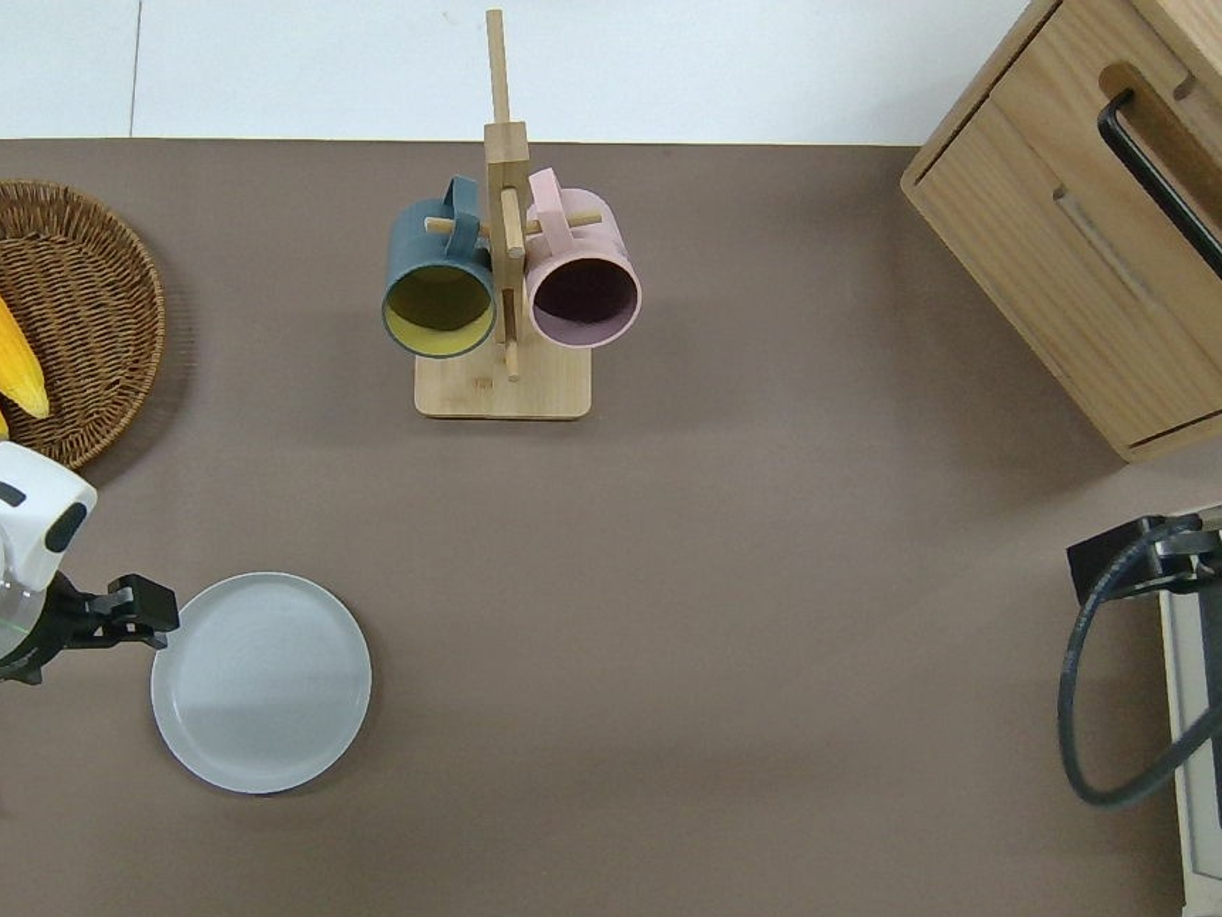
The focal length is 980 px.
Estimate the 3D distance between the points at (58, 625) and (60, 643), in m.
0.015
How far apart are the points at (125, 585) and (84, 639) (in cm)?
4.8
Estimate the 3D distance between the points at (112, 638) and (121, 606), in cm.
3.8
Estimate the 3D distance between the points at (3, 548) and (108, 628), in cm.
15.5
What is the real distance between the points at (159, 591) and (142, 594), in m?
0.025
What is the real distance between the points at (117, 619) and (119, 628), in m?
0.006
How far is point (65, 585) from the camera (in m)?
0.605
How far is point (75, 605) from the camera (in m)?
0.611
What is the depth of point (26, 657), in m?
0.577
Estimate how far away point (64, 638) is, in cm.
60.0
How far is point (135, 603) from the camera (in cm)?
63.0
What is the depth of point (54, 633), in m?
0.589
